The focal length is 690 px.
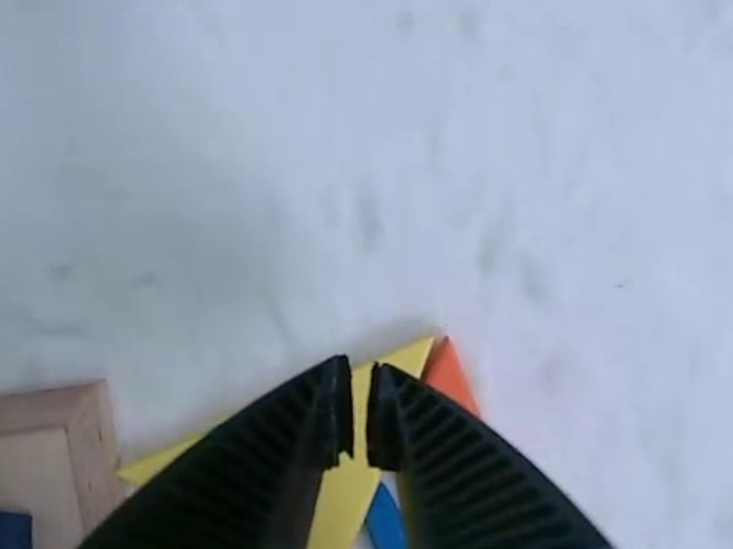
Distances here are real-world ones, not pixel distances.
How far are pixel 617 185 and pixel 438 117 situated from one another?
4.9 centimetres

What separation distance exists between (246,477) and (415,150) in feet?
0.352

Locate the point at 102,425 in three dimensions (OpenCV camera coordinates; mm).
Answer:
(-73, 42, 192)

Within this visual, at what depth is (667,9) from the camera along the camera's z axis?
17.0cm

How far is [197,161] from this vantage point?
0.188 m

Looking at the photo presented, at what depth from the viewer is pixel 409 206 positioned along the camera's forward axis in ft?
0.599

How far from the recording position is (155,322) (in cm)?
19.5

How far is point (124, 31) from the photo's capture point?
187 millimetres

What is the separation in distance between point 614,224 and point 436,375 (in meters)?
0.060

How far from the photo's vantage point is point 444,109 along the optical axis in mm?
179

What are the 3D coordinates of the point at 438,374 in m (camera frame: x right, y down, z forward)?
(0.019, 0.026, 0.181)

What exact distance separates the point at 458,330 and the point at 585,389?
0.036m

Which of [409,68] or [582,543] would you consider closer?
[582,543]

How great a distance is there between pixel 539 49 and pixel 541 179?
0.107 feet

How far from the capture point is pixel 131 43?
0.187 meters

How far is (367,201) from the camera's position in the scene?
18.4 cm

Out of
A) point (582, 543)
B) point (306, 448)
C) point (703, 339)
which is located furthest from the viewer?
point (703, 339)

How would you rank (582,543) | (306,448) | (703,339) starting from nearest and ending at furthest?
(582,543) < (306,448) < (703,339)

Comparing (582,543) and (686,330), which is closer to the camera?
(582,543)

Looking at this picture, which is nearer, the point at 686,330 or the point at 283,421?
the point at 283,421

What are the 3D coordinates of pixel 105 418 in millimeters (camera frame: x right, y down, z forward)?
(-73, 40, 193)

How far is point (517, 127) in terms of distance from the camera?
0.581 ft

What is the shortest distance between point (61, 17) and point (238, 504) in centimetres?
15.5
